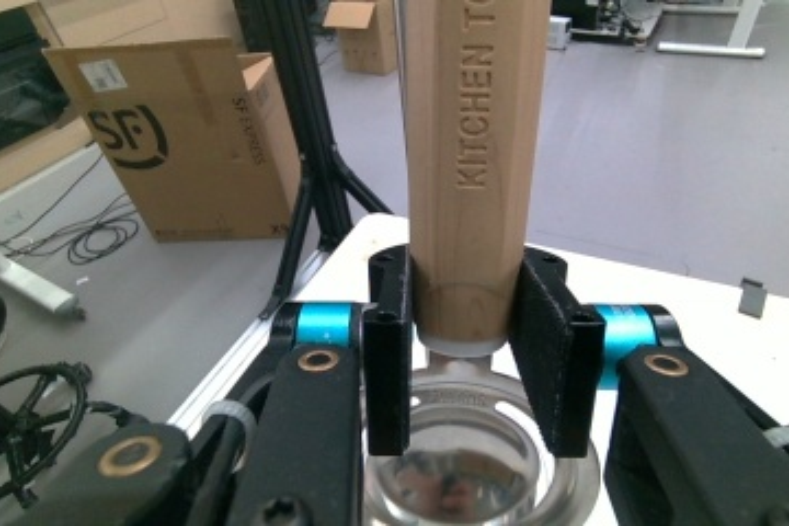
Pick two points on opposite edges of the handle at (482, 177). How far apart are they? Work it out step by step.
True size ≈ 2.4 cm
Endpoints: (408, 177), (531, 177)
Apparent size = 531 − 408 = 123 px
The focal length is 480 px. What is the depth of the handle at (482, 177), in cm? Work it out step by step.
Distance from the camera = focal length × true size ÷ apparent size = 480 × 2.4 ÷ 123 = 9.4 cm
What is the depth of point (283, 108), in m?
1.536
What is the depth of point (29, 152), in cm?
244.4
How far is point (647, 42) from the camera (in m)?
2.786
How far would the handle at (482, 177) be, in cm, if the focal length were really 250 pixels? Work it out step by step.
Distance from the camera = focal length × true size ÷ apparent size = 250 × 2.4 ÷ 123 = 4.9 cm
